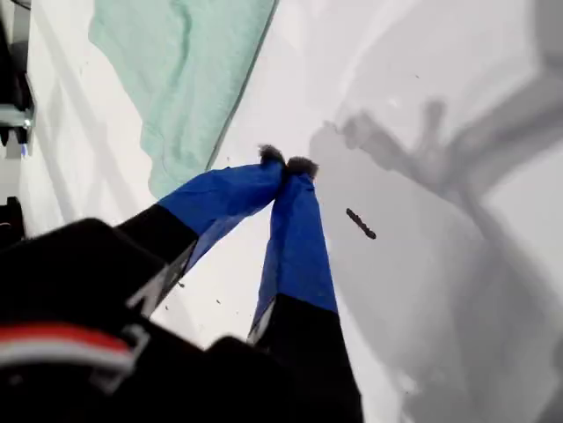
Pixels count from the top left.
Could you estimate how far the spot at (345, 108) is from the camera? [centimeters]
Estimated at 18.6cm.

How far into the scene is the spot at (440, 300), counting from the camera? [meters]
Looks like 0.168m.

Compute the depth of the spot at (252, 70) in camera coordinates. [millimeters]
Around 229mm.

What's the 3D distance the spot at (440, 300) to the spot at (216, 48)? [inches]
They're about 6.9in apart.

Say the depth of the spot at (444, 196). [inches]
That's 6.3in.

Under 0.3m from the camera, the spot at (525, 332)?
yes

